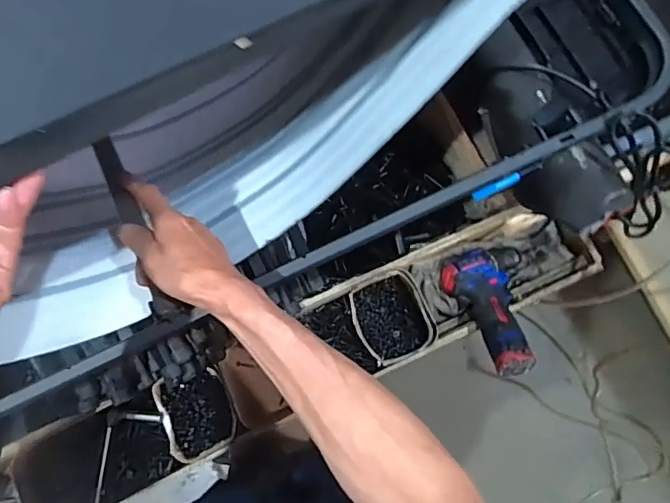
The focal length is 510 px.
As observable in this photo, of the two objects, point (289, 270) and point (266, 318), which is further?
point (289, 270)

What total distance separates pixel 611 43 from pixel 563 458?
3.741ft

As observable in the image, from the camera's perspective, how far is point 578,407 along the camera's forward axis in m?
1.414

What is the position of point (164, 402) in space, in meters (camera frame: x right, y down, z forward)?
(-0.251, 0.218, 0.757)

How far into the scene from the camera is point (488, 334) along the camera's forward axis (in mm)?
798

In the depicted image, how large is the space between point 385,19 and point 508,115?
194 millimetres

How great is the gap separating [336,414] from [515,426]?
117.7 centimetres

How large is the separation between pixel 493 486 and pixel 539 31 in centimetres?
120.6

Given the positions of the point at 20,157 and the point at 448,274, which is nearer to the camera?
the point at 20,157

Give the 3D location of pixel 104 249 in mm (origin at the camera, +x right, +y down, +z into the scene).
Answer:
(-288, -4, 621)

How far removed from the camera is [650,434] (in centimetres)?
148.3

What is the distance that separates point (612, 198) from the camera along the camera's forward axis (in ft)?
1.938

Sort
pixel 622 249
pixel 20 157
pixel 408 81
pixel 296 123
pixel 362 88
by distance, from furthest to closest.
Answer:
pixel 622 249, pixel 296 123, pixel 362 88, pixel 408 81, pixel 20 157

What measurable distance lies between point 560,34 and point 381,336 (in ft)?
1.579

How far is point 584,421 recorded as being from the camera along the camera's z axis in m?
1.394

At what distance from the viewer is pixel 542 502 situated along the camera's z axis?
140.2 centimetres

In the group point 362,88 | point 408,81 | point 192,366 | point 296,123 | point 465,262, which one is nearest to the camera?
point 408,81

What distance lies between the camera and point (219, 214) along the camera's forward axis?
1.973 ft

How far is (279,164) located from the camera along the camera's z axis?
0.595m

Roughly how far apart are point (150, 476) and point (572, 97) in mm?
747

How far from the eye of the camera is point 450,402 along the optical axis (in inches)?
56.32

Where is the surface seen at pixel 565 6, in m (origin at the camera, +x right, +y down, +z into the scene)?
(0.276, -0.295, 0.603)

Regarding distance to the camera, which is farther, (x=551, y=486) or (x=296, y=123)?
(x=551, y=486)
